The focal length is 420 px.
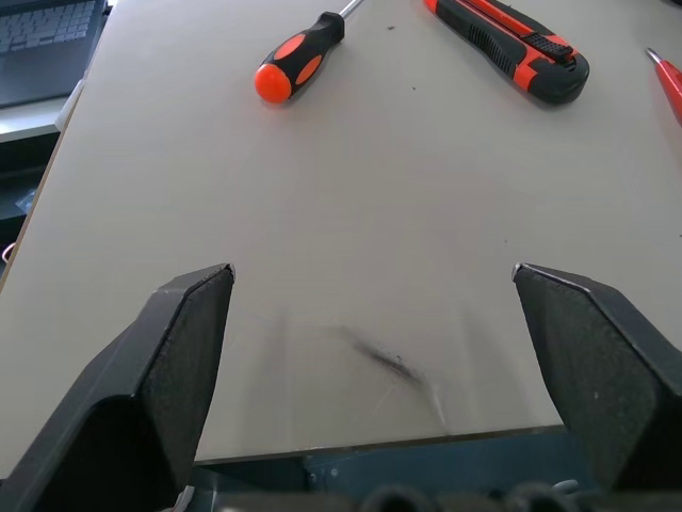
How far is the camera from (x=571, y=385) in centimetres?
7.8

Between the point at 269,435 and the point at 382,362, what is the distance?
1.72 inches

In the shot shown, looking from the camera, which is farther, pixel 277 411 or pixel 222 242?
pixel 222 242

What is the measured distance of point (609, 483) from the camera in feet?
0.217

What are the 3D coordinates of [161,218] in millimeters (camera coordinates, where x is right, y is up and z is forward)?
(-82, 18, 191)

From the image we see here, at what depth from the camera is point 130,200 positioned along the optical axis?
0.656 ft

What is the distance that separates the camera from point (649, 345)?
0.207 ft

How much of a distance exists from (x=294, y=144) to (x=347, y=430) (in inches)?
5.43

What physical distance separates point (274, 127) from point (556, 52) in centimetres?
14.6

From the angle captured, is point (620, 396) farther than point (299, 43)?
No

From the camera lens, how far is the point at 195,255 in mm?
177

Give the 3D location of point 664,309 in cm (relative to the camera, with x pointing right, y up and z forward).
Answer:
(11.4, -1.8, 14.6)

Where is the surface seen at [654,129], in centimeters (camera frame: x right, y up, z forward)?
(14.7, 6.0, 19.3)

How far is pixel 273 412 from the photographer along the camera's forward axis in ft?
0.449

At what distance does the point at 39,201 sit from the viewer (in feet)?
0.681

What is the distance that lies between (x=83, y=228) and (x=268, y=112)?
0.354ft

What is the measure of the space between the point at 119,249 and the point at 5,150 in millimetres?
323

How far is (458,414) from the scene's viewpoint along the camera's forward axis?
133 millimetres

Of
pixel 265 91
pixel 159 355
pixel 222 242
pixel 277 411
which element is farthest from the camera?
pixel 265 91

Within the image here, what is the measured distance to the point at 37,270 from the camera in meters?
0.183

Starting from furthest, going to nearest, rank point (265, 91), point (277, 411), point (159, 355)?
point (265, 91) → point (277, 411) → point (159, 355)

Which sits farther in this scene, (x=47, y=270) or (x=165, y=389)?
(x=47, y=270)

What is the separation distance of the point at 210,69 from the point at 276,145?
8.4 cm
